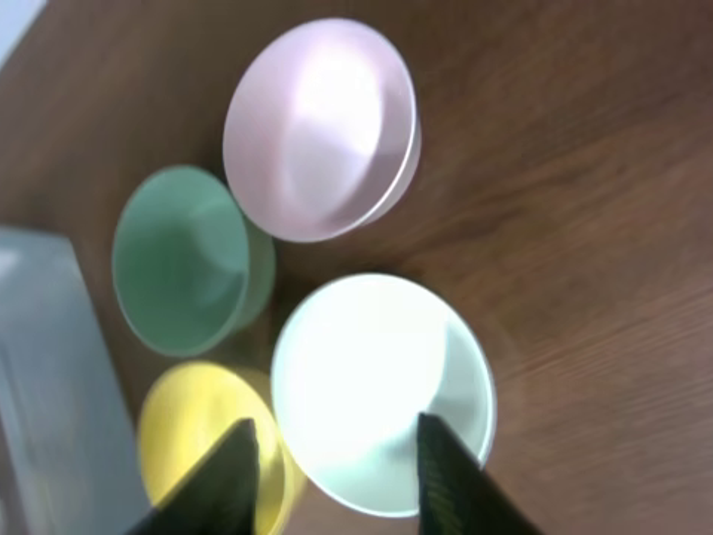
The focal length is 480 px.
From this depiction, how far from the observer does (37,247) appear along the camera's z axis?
385mm

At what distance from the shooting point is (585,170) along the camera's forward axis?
24.3 centimetres

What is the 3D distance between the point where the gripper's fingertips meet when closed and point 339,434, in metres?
0.192

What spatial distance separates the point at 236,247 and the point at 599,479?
0.252m

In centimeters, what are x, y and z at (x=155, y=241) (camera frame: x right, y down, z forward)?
(-14.5, -1.9, 33.8)

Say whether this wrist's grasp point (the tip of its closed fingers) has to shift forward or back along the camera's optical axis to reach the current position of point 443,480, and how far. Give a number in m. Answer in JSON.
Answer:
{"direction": "back", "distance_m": 0.026}

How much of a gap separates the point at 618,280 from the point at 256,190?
202 mm

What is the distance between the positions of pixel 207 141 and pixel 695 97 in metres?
0.293

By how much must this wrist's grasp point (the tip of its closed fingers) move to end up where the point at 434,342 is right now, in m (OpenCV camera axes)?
(0.049, 0.007, 0.174)

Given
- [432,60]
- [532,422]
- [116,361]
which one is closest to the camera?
[532,422]

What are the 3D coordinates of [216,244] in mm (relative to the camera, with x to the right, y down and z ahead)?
(-102, -17, 345)

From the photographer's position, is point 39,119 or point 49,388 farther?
point 39,119

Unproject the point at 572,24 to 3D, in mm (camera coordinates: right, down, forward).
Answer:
(108, -122, 247)

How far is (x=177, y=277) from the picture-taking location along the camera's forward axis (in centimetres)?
34.9

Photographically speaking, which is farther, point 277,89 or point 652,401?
point 277,89

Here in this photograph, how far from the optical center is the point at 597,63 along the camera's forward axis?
24.2cm

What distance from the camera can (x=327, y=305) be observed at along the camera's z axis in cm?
25.4

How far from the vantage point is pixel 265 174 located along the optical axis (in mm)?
305

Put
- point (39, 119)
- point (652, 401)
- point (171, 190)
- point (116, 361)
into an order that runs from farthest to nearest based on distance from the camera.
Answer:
1. point (39, 119)
2. point (116, 361)
3. point (171, 190)
4. point (652, 401)

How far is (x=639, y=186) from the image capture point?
23.3cm

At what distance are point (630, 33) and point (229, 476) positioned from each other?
10.43 inches

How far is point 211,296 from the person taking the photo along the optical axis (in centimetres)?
34.4

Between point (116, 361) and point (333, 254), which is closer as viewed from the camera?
point (333, 254)

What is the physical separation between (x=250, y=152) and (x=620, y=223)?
0.680 feet

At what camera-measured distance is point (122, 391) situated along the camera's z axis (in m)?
0.386

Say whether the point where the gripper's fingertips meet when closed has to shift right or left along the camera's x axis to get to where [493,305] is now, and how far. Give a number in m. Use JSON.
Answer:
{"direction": "right", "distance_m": 0.079}

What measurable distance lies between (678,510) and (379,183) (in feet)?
0.709
